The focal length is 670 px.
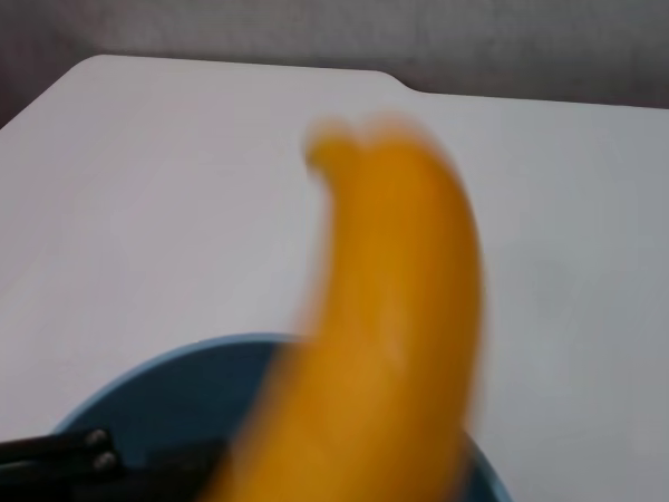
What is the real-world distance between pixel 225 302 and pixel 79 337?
98mm

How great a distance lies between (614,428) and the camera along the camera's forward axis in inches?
12.69

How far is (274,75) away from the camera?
617 millimetres

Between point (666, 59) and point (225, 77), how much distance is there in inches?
14.63

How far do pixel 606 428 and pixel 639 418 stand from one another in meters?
0.02

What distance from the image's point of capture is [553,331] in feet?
1.19

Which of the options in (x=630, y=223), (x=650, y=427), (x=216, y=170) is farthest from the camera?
(x=216, y=170)

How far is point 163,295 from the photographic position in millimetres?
449

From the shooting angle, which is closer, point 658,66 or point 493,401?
point 493,401

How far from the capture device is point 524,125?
47.9 cm

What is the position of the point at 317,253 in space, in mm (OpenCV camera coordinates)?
(-11, 2, 433)

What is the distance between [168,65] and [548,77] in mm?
370

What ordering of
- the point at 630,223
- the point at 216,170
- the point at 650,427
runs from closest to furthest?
1. the point at 650,427
2. the point at 630,223
3. the point at 216,170

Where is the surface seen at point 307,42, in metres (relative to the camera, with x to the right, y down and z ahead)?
(-0.024, -0.184, 0.603)

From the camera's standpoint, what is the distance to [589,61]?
0.49 meters

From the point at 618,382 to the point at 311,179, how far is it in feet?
0.83

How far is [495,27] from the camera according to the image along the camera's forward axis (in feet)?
1.66

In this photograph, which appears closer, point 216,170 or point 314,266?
point 314,266

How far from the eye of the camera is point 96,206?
54.0 cm

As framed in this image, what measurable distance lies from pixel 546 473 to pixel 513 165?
21.4 centimetres

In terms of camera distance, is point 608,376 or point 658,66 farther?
point 658,66

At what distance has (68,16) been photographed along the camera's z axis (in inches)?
27.35

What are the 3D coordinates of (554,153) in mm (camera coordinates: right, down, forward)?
(148, -65, 452)
